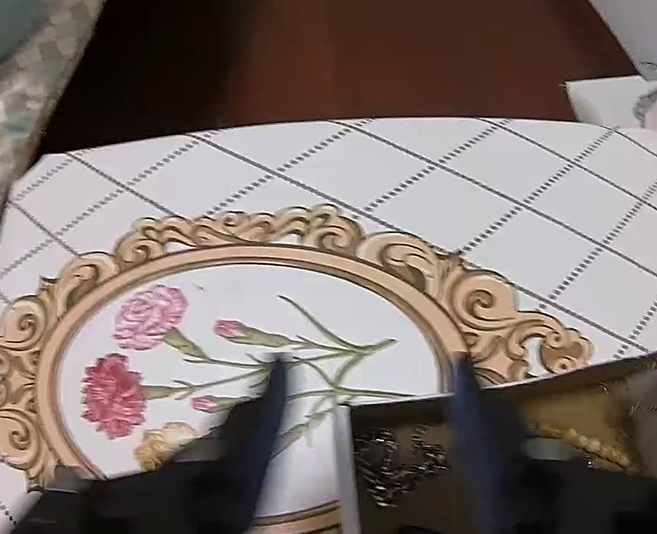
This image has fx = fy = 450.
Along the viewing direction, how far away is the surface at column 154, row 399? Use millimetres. 230
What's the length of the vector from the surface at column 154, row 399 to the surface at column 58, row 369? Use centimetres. 6.9
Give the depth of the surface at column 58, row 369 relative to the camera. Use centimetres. 23.6
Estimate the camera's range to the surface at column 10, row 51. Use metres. 0.341
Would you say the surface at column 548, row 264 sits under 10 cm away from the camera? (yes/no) no
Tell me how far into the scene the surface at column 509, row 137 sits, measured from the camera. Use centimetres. 29.5
